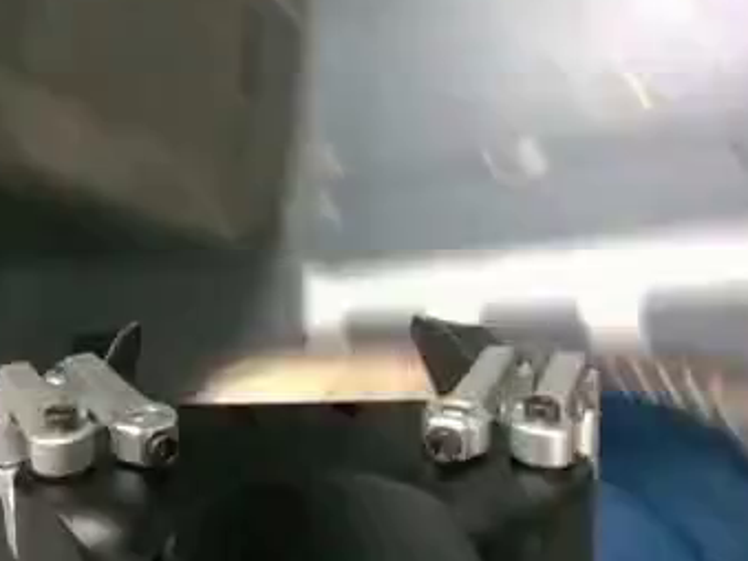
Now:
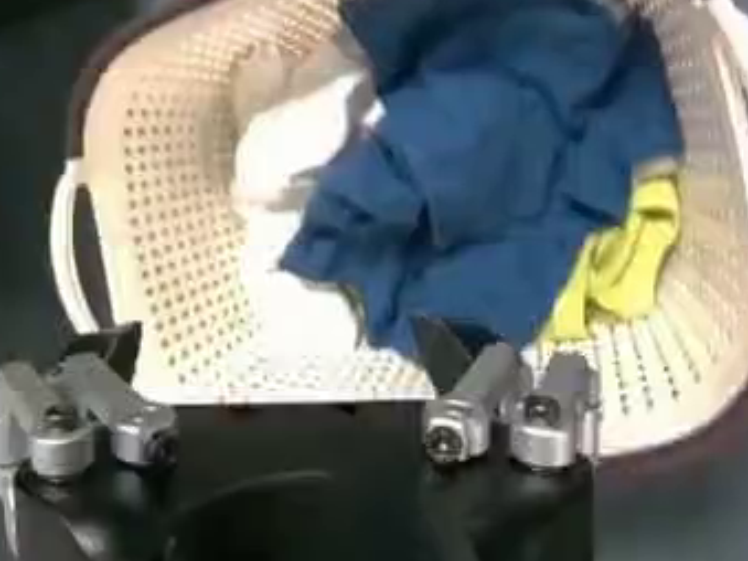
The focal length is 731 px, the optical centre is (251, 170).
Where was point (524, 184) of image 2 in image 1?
out of view
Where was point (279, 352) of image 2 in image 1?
out of view
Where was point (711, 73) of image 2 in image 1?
out of view
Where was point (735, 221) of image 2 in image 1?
out of view
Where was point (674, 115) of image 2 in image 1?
out of view
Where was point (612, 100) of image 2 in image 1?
out of view
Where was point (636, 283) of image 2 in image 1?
out of view
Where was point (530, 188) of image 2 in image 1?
out of view
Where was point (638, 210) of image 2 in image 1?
out of view
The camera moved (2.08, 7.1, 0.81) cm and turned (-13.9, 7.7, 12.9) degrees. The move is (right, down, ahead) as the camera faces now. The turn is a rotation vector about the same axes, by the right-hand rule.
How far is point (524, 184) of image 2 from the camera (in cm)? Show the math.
Match in image 1: out of view, so can't triangulate
Estimated depth ≈ 36.6 cm
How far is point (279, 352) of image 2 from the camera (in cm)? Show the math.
Match in image 1: out of view, so can't triangulate
Estimated depth ≈ 48.2 cm
